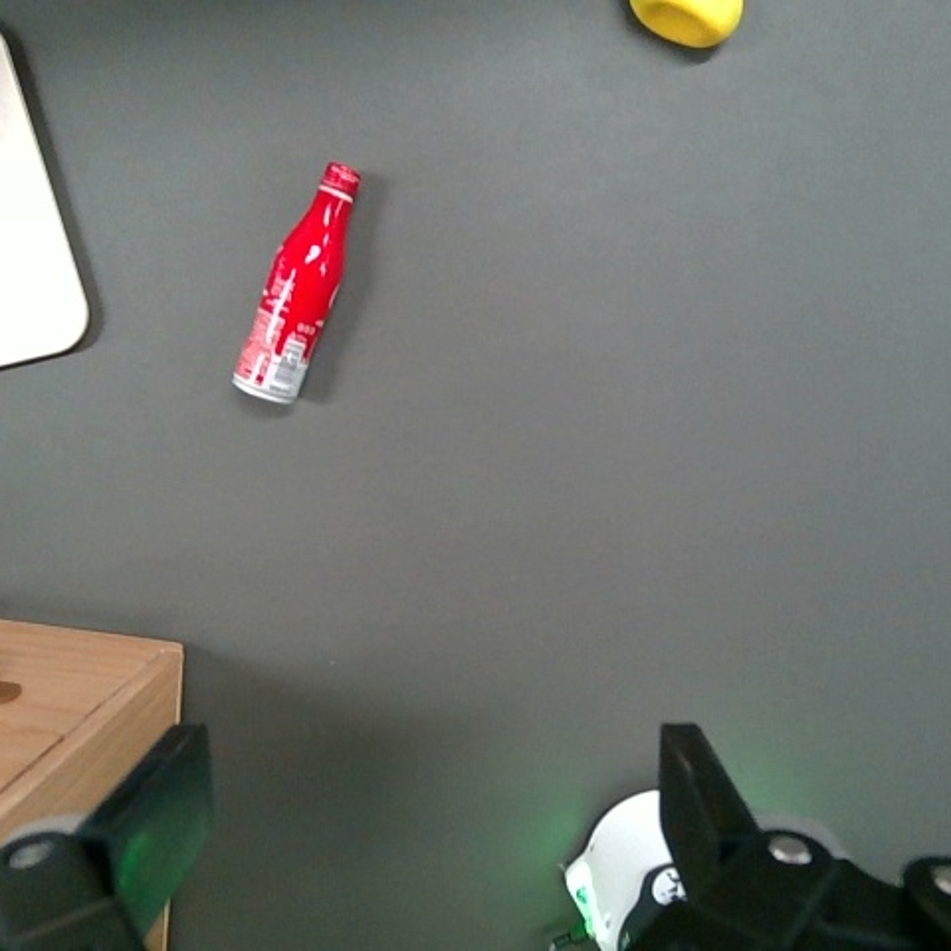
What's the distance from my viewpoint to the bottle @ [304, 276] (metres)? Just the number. 0.582
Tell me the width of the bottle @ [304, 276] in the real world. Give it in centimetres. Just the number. 5.2
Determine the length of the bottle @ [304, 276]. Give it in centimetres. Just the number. 19.0
